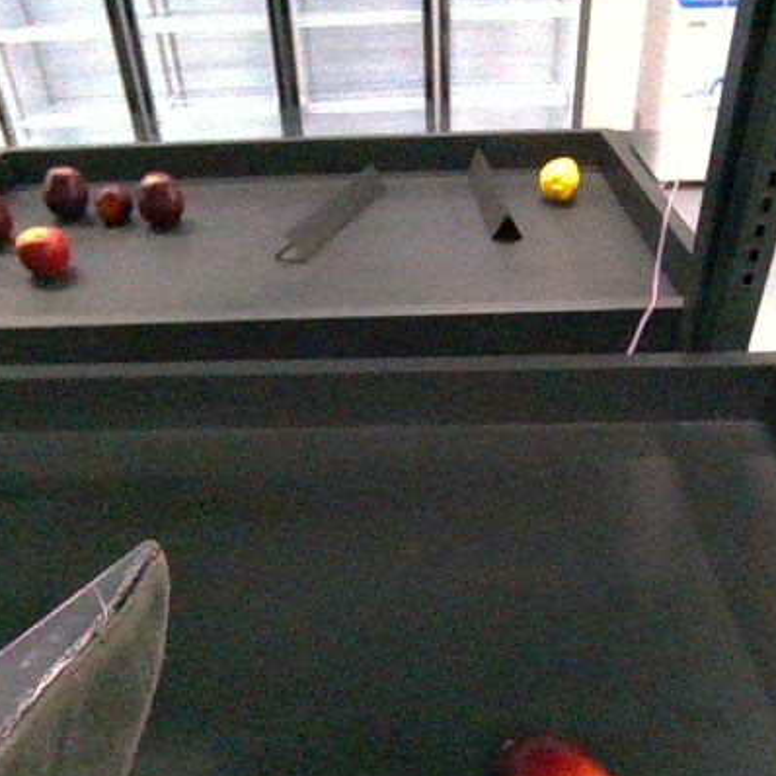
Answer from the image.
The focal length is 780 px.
> Would a leftward swipe starting at the small yellow fruit at pixel column 562, row 178, as seen by the camera, head toward the red apple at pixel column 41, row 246?
Yes
> The small yellow fruit at pixel column 562, row 178 is not as close as the red apple to which side edge of the photo, left or right?
Left
